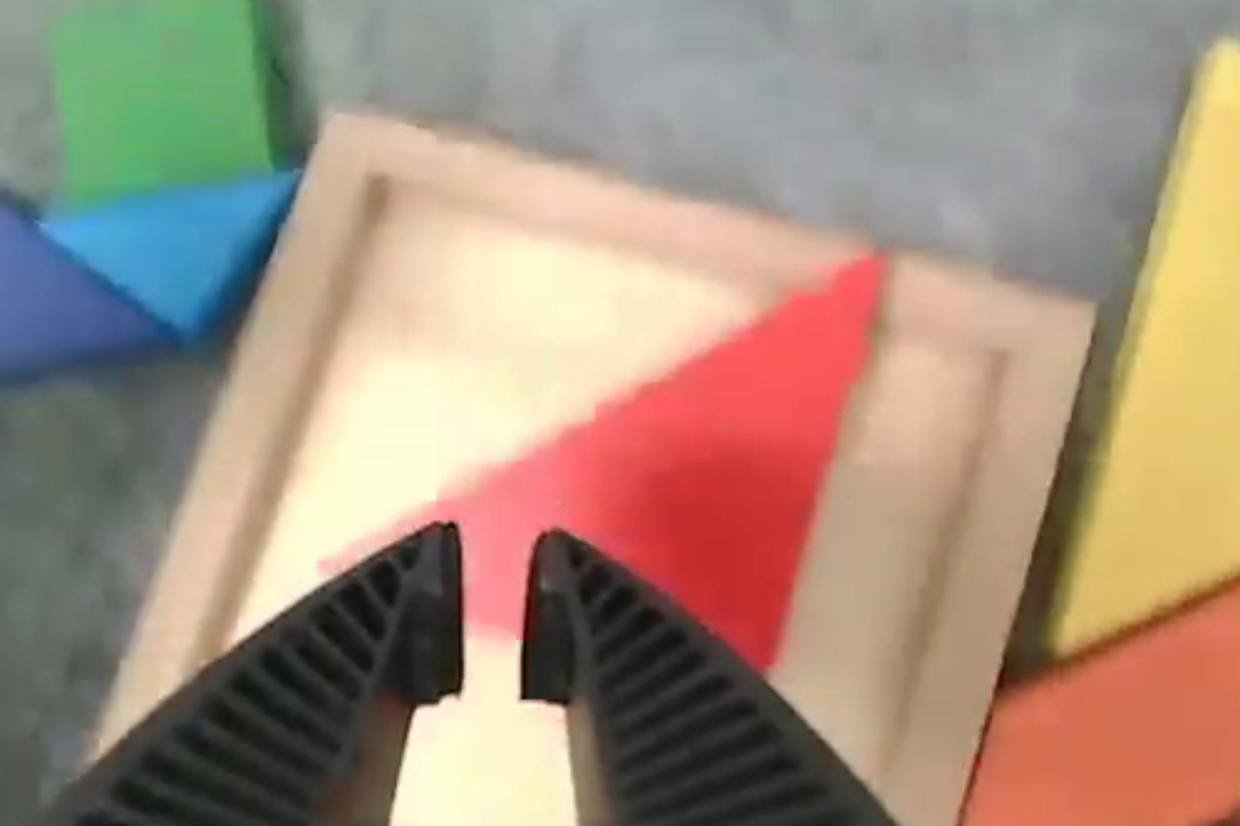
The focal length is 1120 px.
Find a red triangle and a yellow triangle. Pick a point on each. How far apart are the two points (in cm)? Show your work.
Red triangle: at (678, 470), depth ≈ 16.5 cm
Yellow triangle: at (1189, 408), depth ≈ 15.6 cm
Difference across the image ≈ 7.0 cm
Depth difference = 16.5 - 15.6 = 0.9 cm
Straight-line distance = sqrt(difference across the image^2 + depth difference^2) = sqrt(7.0^2 + 0.9^2) = 7.1 cm
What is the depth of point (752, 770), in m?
0.089
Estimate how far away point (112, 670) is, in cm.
18.0
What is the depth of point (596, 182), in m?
0.172
